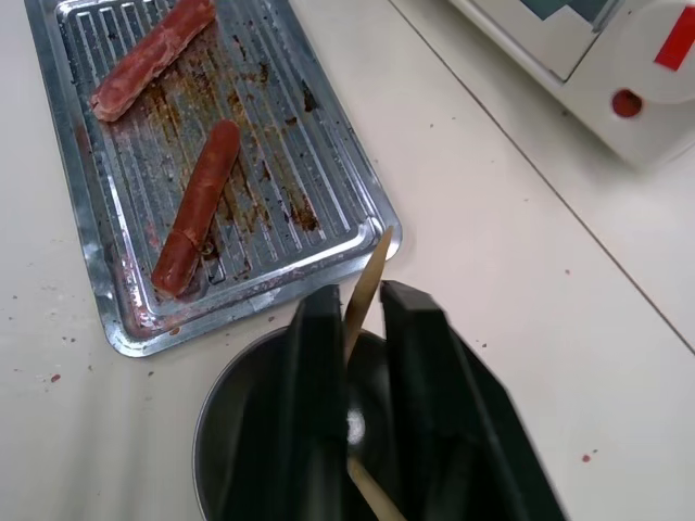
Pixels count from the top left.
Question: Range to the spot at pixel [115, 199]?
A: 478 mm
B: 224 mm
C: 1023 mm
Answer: B: 224 mm

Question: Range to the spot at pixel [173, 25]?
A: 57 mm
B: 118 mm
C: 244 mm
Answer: C: 244 mm

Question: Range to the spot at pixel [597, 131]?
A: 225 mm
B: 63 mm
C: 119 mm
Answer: A: 225 mm

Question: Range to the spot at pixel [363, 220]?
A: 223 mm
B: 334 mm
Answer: A: 223 mm

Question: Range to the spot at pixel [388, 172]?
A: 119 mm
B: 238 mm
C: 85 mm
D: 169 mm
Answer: B: 238 mm

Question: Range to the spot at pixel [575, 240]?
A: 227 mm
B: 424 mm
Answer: A: 227 mm

